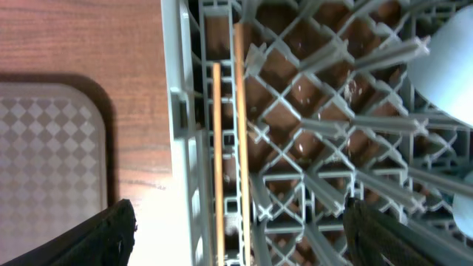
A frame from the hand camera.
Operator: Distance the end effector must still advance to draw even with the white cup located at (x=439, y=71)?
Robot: 10.3 cm along the approach axis.
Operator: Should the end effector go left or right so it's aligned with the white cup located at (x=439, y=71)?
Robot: right
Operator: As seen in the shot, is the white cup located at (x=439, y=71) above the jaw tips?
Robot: Yes.
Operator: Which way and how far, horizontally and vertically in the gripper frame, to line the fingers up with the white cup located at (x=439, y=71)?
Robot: Go 14.7 cm to the right and 4.0 cm up.
